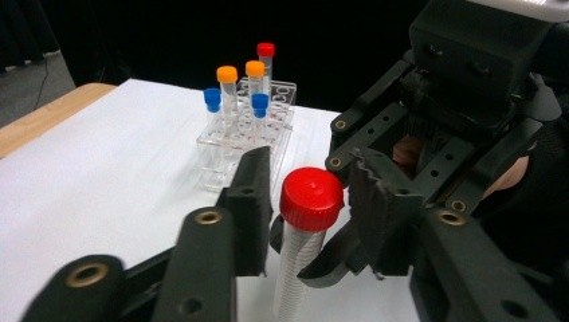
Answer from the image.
I'd like to know the width of the red cap located at (x=313, y=189).
~2.0 centimetres
